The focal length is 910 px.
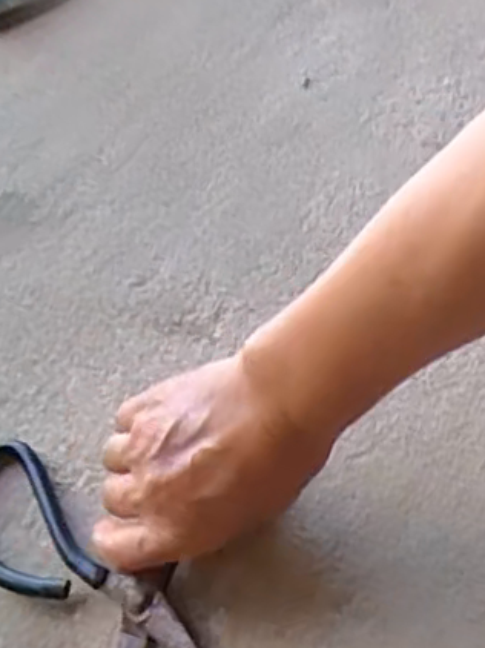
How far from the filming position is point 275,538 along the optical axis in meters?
0.46

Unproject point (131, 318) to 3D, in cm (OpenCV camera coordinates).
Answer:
(-6.3, -0.4, 54.0)

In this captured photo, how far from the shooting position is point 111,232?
0.57 m

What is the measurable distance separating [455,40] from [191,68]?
0.598 feet

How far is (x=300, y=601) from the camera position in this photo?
0.44 m

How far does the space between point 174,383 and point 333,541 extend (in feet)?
0.37

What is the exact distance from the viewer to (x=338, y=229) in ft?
1.79

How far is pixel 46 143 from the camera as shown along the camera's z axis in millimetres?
619

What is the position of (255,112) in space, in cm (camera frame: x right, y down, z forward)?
(0.9, -14.0, 60.1)

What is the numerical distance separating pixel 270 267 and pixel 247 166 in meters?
0.08

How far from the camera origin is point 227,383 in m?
0.39

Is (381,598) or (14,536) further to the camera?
(14,536)

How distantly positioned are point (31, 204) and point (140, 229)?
76mm

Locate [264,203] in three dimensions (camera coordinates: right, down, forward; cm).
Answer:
(1.4, -7.5, 56.6)

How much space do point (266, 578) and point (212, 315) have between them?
15.5 cm

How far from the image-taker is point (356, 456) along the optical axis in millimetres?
470

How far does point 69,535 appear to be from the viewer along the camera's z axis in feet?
1.55

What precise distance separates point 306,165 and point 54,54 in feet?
0.71

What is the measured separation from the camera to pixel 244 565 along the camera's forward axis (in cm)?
45.2
